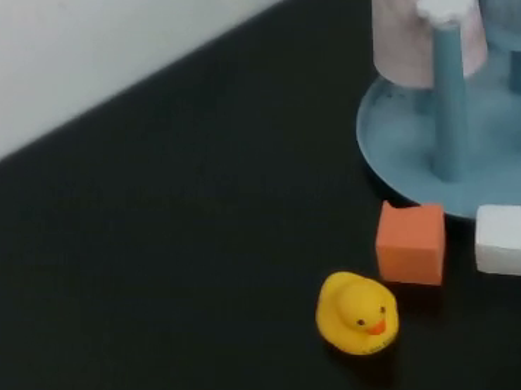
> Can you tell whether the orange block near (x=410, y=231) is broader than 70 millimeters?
no
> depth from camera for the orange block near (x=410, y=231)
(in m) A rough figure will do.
0.52 meters, roughly.
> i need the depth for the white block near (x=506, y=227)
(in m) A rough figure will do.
I'd say 0.52 meters.
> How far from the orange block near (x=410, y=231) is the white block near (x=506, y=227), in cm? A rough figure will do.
They're about 6 centimeters apart.
